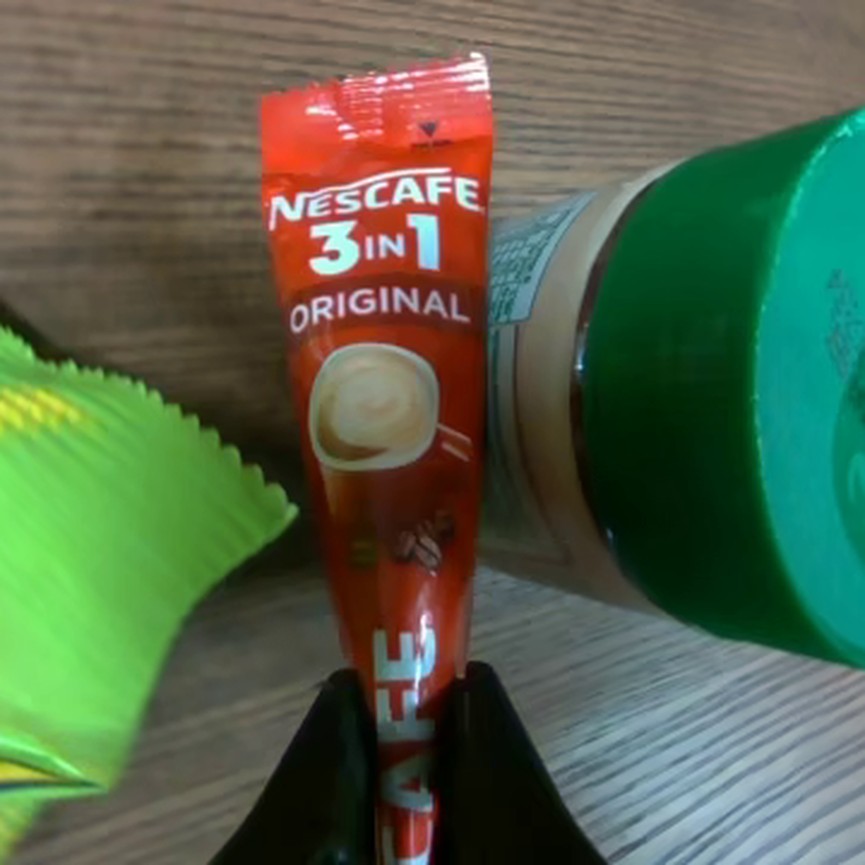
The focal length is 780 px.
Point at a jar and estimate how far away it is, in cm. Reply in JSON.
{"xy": [770, 433], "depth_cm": 7.7}
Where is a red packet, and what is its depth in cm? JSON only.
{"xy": [376, 140], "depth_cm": 8.8}
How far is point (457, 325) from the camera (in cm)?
8.6
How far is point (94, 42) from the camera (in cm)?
12.6
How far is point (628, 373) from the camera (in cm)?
8.5
